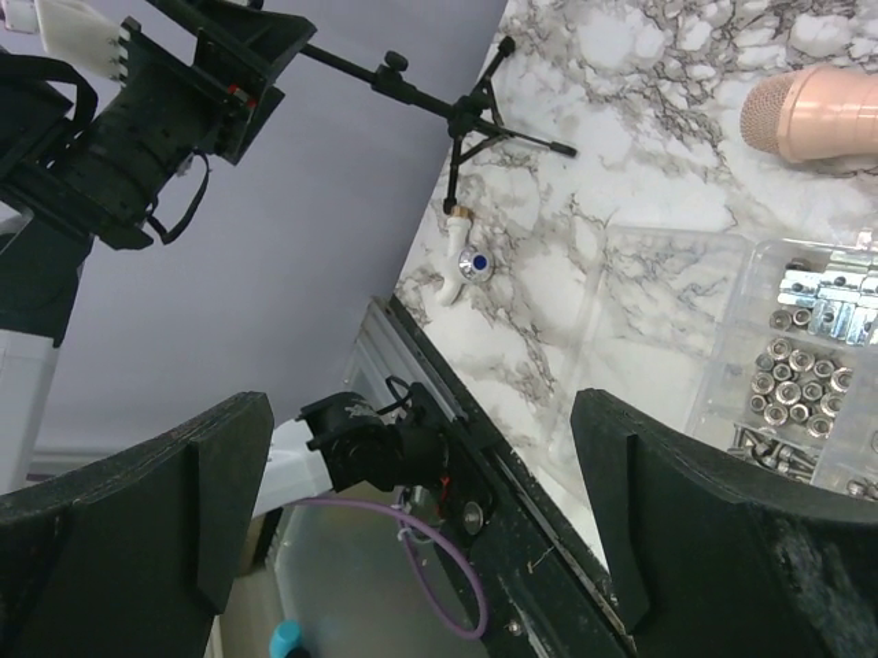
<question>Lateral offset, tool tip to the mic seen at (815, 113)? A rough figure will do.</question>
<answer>8 inches right</answer>
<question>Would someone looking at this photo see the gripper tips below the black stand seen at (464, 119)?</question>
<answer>yes</answer>
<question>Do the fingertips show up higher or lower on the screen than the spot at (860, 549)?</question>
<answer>higher</answer>
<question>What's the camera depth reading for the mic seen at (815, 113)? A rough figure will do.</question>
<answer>11 inches</answer>
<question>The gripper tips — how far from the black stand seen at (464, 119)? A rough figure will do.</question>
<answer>18 inches</answer>
